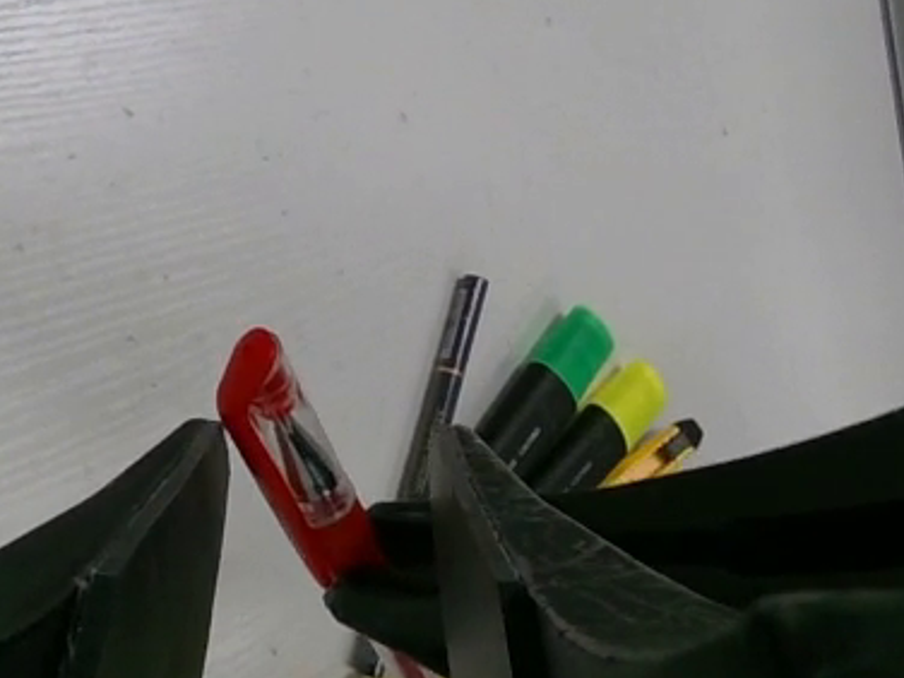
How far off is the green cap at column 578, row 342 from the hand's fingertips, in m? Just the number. 0.22
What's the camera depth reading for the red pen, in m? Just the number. 0.14
